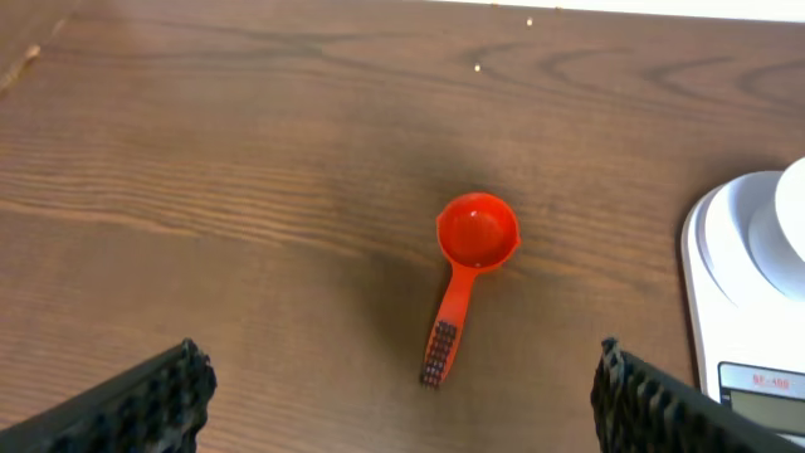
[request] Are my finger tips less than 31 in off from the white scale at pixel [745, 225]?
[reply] Yes
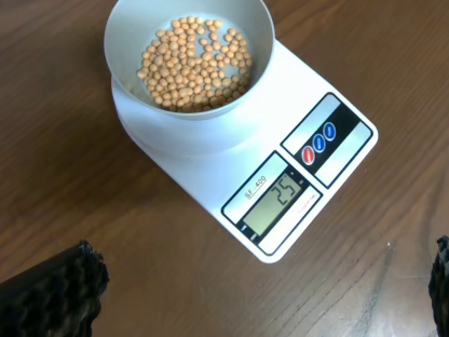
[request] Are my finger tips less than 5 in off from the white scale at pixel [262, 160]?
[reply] No
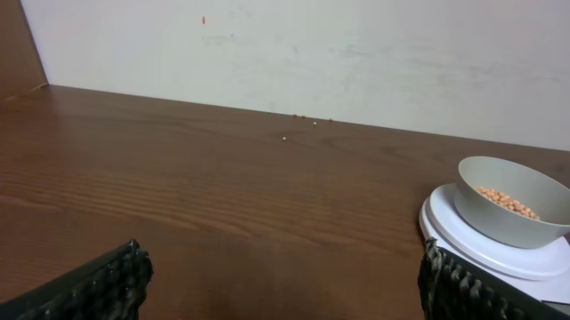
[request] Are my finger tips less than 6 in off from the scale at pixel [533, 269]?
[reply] No
